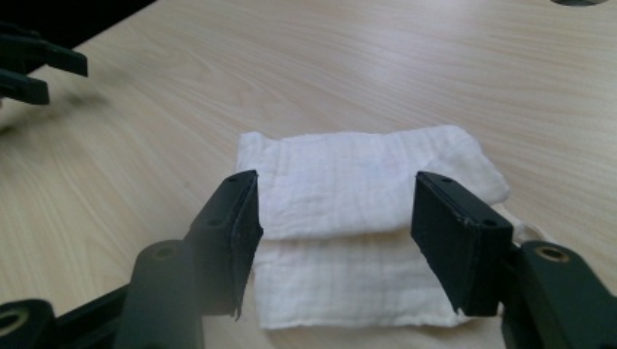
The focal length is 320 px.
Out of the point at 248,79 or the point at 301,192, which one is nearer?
the point at 301,192

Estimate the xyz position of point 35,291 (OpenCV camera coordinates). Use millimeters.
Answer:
(-186, 80, 215)

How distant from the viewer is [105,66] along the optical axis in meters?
0.42

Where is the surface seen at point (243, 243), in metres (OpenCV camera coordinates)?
(-0.016, 0.018, 0.080)

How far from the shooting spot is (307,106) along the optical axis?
0.27 meters

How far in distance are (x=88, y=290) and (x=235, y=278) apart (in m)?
0.19

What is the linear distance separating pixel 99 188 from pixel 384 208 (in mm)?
241

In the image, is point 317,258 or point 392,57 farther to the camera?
point 392,57

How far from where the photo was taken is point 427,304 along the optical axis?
0.16 m

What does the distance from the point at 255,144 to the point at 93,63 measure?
0.37 meters

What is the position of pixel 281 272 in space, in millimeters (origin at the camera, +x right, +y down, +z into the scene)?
(-15, 56, 180)

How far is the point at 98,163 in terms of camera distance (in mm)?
288

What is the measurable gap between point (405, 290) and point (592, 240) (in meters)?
0.10

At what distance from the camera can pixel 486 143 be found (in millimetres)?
212

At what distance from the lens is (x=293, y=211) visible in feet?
0.55

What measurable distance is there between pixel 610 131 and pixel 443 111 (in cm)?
9.9

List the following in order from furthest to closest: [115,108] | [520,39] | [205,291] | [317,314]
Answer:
[115,108]
[520,39]
[317,314]
[205,291]

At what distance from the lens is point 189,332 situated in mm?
47

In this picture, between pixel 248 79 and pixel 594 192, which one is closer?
pixel 594 192

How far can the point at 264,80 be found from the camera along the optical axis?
1.025 feet

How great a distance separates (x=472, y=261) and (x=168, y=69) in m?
0.39

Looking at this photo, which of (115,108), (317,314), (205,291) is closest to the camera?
(205,291)

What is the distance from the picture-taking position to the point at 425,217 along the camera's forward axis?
0.302ft
